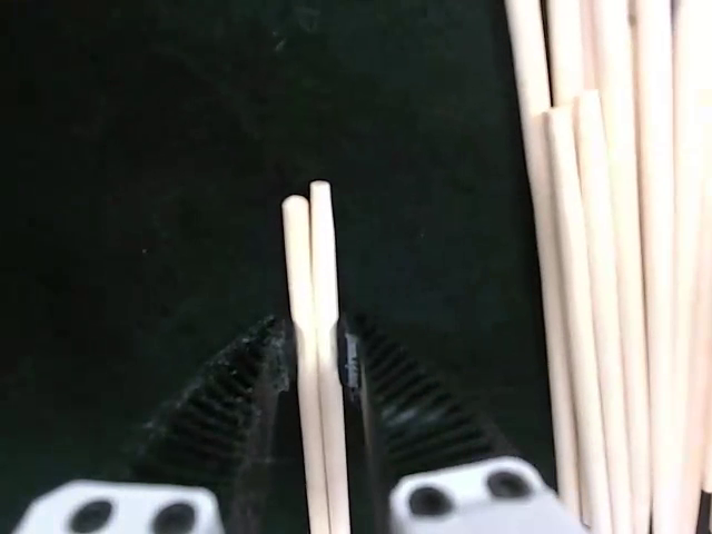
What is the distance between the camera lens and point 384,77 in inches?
3.92

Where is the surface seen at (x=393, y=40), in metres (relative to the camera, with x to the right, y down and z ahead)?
(0.008, -0.042, 0.097)

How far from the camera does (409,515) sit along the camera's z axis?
0.073m

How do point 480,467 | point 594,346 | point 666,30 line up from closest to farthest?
1. point 480,467
2. point 666,30
3. point 594,346

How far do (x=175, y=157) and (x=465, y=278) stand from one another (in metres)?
0.069

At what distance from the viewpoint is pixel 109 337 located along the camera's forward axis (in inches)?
4.60

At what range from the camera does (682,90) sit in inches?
4.14

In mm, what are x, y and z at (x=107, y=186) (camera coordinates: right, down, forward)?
(-50, -15, 104)

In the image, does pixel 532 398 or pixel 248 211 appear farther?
pixel 532 398

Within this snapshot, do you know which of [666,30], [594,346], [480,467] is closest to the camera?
[480,467]

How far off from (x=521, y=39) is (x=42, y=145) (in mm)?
96

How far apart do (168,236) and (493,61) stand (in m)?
0.076

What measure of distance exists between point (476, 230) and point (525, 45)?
3.9 cm

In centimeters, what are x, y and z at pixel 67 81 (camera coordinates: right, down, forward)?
(-5.3, -3.4, 9.6)

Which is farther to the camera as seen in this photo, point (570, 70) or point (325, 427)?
point (325, 427)

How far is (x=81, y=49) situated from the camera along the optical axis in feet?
0.308

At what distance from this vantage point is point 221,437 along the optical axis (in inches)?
3.50

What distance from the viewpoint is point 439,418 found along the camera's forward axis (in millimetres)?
92

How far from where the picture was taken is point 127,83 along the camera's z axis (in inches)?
3.81

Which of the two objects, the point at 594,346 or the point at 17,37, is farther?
the point at 594,346

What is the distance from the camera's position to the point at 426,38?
9.8 cm

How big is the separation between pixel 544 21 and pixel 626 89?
22 mm

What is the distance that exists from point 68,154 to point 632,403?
0.477 feet
